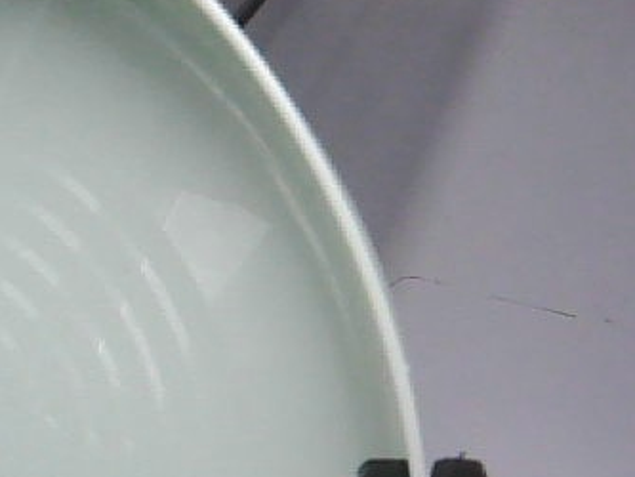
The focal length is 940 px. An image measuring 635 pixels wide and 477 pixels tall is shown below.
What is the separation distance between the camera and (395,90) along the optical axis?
83.08 inches

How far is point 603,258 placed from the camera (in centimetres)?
167.5

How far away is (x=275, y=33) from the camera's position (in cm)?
229.6

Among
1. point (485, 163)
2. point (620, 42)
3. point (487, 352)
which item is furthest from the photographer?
point (620, 42)

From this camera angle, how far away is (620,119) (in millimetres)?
2043

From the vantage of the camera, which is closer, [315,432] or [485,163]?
[315,432]

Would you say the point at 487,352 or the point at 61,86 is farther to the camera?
the point at 487,352

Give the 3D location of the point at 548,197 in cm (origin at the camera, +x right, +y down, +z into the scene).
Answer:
(45.3, -8.2, 182.0)

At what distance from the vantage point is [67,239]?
15.2 cm

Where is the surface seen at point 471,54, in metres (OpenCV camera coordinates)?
(0.369, -0.441, 2.248)

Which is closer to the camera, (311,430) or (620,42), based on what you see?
(311,430)

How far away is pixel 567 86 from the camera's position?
2144 millimetres

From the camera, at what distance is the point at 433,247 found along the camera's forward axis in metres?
1.70

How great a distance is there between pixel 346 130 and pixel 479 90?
352mm

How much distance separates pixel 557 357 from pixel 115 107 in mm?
1417

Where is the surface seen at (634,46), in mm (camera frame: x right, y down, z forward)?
(787, -480, 2304)

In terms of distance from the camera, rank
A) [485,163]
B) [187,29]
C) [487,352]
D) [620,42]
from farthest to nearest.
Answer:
1. [620,42]
2. [485,163]
3. [487,352]
4. [187,29]

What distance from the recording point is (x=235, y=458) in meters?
0.14

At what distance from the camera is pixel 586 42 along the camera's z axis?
2.31 metres

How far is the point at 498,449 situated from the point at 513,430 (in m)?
0.04

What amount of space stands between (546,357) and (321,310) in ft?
4.62

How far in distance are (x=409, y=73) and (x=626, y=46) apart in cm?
58.1

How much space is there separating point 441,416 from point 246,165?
4.242 ft
